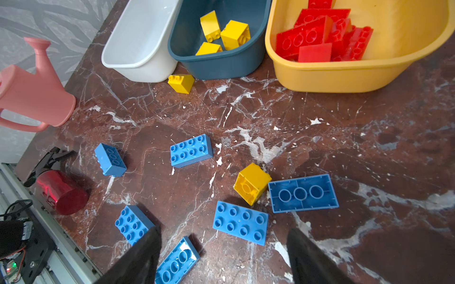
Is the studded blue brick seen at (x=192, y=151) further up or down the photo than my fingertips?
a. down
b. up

b. up

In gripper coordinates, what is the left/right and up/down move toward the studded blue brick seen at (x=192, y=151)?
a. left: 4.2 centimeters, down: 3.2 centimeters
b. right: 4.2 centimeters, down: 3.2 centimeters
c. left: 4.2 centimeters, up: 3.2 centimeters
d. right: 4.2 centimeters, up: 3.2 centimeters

a. left: 4.2 centimeters, down: 3.2 centimeters

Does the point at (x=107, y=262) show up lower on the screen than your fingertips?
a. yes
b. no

a. yes

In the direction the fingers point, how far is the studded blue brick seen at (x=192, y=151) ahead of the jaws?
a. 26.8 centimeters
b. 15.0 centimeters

b. 15.0 centimeters

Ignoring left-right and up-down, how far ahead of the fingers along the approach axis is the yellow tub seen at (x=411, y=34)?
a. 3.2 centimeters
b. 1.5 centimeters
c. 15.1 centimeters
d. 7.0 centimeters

c. 15.1 centimeters

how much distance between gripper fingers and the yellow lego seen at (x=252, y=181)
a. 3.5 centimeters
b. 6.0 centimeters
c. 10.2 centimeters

c. 10.2 centimeters

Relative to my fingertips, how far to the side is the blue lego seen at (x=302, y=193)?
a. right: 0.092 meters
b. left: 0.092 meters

a. right: 0.092 meters

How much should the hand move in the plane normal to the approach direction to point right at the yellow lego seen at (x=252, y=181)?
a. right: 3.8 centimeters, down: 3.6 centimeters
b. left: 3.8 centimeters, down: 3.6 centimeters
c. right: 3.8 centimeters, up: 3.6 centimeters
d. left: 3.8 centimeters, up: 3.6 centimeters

a. right: 3.8 centimeters, down: 3.6 centimeters

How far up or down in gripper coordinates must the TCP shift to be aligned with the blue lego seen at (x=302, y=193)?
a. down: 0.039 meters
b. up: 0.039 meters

a. down: 0.039 meters

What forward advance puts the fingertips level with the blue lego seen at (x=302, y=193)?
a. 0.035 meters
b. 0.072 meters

b. 0.072 meters

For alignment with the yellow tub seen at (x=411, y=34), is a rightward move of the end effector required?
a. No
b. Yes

b. Yes

